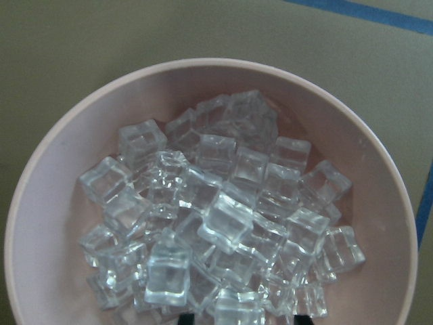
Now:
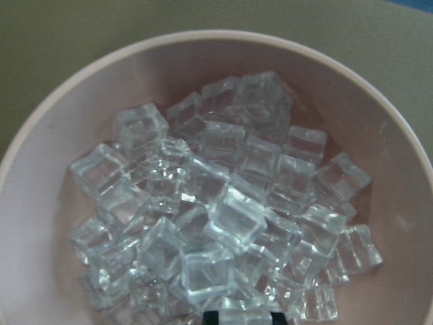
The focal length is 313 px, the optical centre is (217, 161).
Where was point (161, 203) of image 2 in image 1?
[161, 209]
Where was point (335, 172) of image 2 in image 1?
[319, 178]
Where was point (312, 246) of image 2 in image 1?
[299, 246]
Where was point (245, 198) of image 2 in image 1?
[236, 203]
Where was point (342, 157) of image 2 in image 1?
[325, 164]
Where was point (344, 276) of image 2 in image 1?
[331, 274]
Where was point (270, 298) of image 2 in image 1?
[264, 296]
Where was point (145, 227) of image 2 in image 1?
[147, 232]
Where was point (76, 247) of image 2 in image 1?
[85, 251]
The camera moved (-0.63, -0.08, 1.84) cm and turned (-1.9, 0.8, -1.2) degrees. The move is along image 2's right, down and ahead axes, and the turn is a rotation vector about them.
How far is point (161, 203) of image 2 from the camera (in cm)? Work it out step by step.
In image 1: (161, 209)
Lens distortion: small
Without the rotation = (161, 209) rotated by (1.9, -0.8, 1.2) degrees = (156, 197)
Parallax in y = 197 - 203 = -6 px, too small to triangulate
Depth ≈ 17.6 cm
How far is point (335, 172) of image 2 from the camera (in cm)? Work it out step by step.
In image 1: (319, 178)
Lens distortion: small
Without the rotation = (319, 178) rotated by (1.9, -0.8, 1.2) degrees = (314, 170)
Parallax in x = 314 - 335 = -21 px
Pixels from centre = 314 - 217 = 97 px
Depth = (focal length * move right - pixels from centre * move ahead) / parallax = (313 * (-0.63) - 97 * 1.84) / (-21) = (-197.19 - 178.48) / (-21) = -375.67 / (-21) = 17.9 cm
